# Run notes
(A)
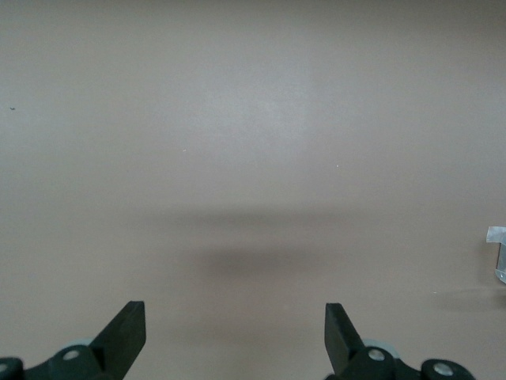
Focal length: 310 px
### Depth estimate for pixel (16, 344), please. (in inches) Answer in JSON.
{"result_in": 23.5}

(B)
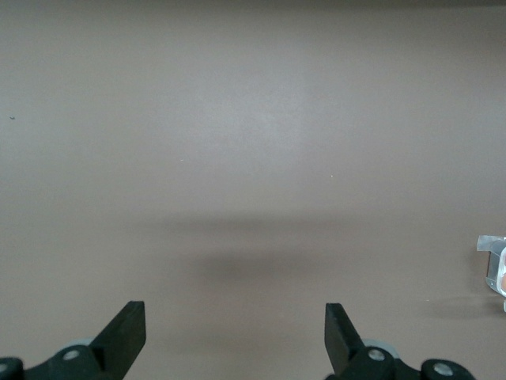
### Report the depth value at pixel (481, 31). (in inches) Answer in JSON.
{"result_in": 21.3}

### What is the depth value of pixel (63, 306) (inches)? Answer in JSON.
{"result_in": 23.1}

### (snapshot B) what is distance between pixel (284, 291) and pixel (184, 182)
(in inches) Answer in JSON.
{"result_in": 11.1}

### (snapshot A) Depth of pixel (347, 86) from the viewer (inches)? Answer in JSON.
{"result_in": 21.0}

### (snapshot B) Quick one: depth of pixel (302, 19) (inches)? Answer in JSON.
{"result_in": 21.1}

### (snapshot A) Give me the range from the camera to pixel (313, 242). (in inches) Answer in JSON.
{"result_in": 22.4}

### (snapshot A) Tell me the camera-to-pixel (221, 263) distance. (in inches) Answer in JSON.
{"result_in": 22.7}

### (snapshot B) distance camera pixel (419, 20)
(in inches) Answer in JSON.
{"result_in": 21.2}

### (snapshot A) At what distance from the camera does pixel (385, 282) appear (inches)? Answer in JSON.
{"result_in": 22.7}

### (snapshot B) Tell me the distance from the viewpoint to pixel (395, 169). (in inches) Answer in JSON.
{"result_in": 22.2}

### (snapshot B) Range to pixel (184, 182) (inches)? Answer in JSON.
{"result_in": 22.2}

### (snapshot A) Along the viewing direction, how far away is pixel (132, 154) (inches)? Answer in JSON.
{"result_in": 21.7}

